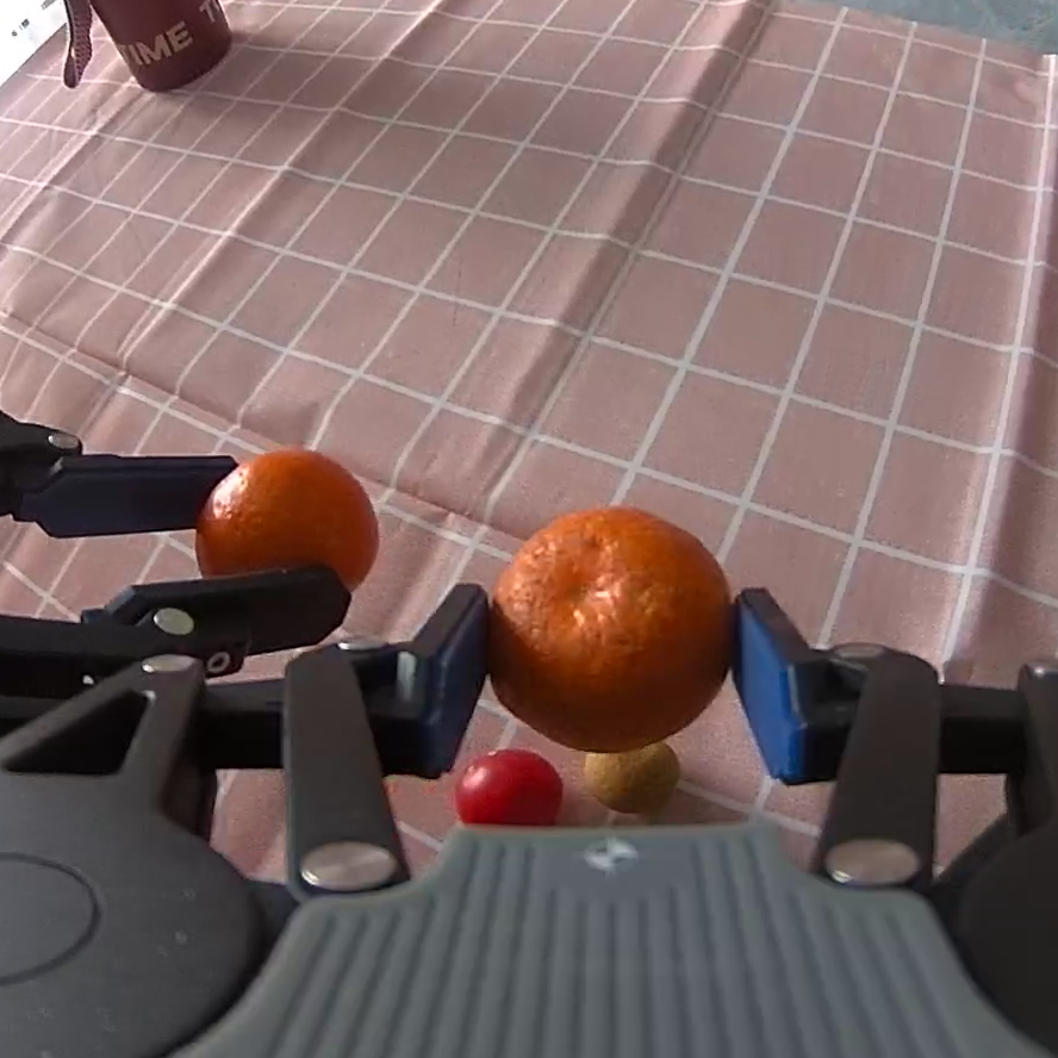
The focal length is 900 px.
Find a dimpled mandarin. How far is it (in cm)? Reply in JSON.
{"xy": [611, 626], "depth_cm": 12.2}
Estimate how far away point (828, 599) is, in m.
0.26
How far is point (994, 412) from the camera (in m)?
0.29
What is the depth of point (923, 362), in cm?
30.8
